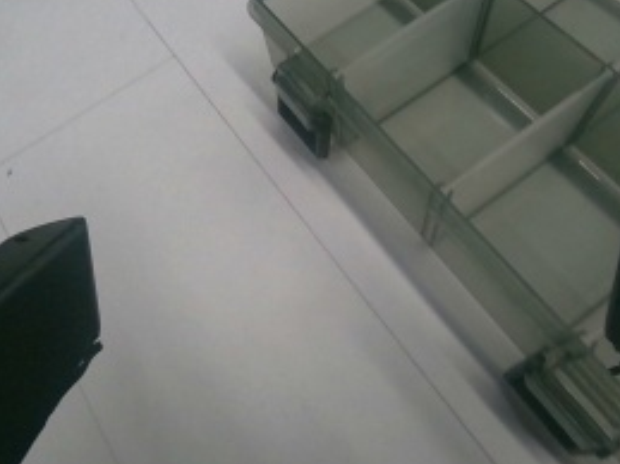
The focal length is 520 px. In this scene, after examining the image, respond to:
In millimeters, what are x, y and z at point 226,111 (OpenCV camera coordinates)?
(-33, -48, 203)

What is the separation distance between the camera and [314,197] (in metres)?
0.187

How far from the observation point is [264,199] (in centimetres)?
18.8

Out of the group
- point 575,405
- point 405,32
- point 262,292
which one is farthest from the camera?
point 262,292

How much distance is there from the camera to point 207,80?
0.688 ft

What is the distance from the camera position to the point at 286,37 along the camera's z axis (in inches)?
6.48

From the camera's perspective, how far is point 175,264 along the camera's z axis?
18.3 cm

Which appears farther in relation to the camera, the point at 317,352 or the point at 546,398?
the point at 317,352

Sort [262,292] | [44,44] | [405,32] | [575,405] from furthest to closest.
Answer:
1. [44,44]
2. [262,292]
3. [405,32]
4. [575,405]

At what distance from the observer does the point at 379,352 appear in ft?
0.544

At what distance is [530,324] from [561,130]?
0.065 meters

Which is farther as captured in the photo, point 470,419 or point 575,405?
point 470,419

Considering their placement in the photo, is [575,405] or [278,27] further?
[278,27]

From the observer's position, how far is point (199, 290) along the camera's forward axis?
179mm

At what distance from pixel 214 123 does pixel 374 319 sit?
0.097 m

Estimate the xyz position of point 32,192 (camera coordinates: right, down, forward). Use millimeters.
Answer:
(-108, -15, 198)

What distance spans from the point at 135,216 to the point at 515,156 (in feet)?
0.431

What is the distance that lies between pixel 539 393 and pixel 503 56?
4.51 inches

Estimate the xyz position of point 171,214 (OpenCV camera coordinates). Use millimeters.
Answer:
(-51, -7, 190)

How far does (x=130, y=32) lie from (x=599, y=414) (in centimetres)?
22.0

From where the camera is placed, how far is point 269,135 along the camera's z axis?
19.8 cm

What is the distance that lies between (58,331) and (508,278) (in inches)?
3.98

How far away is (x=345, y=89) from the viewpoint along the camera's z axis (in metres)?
0.152
